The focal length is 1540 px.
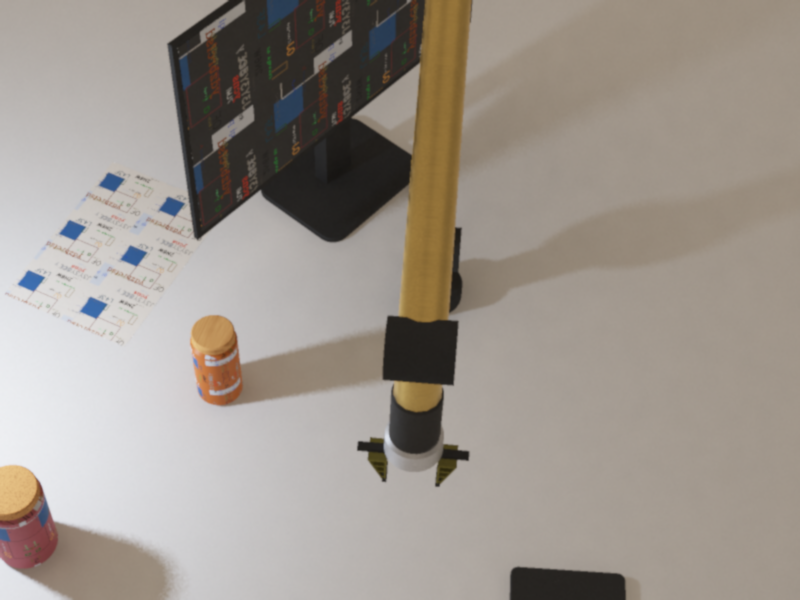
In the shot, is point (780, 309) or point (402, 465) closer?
point (402, 465)

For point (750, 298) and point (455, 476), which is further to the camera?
point (750, 298)

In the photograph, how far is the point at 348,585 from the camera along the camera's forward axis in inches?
79.10

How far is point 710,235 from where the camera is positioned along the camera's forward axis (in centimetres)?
237.8

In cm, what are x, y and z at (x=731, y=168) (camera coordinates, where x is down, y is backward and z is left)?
(-21.0, -246.3, -53.0)

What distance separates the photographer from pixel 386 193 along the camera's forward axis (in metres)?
2.404

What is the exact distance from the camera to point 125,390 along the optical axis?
2186mm

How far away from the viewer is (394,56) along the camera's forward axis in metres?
2.333

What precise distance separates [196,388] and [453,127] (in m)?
0.749

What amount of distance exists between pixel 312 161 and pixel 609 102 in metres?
0.508

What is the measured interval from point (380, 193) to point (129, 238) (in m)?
0.393

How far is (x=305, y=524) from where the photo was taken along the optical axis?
2.062 m

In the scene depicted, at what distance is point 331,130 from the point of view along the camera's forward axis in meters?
2.310

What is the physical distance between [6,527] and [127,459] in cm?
23.8

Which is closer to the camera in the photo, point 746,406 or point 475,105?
point 746,406

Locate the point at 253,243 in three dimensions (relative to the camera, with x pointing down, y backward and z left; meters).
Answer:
(-0.086, -2.352, 0.224)

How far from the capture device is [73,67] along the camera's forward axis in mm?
2572

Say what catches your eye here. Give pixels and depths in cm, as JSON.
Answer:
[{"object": "monitor", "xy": [291, 105], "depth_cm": 218.0}]
